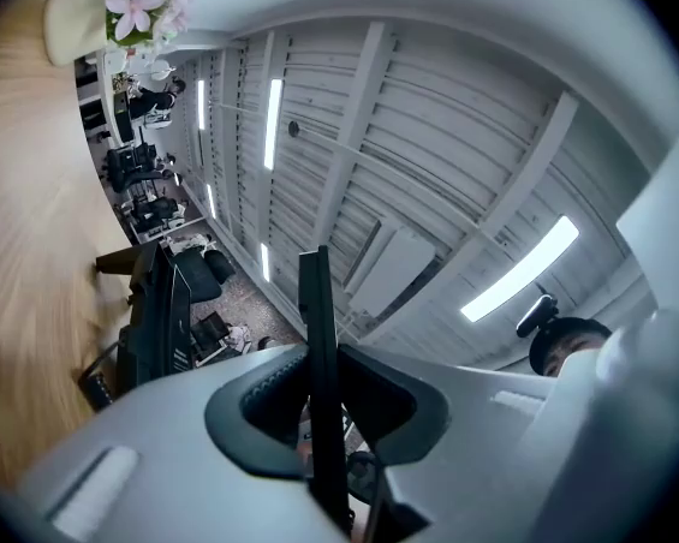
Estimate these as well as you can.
Would you say the spot at pixel (x=370, y=179) or the spot at pixel (x=244, y=244) is farther from the camera?
spot at pixel (x=244, y=244)

Nearer to camera: the spot at pixel (x=226, y=230), or the spot at pixel (x=367, y=315)?
spot at pixel (x=367, y=315)

Which one's nearer, the spot at pixel (x=301, y=114) or the spot at pixel (x=476, y=222)?
spot at pixel (x=476, y=222)

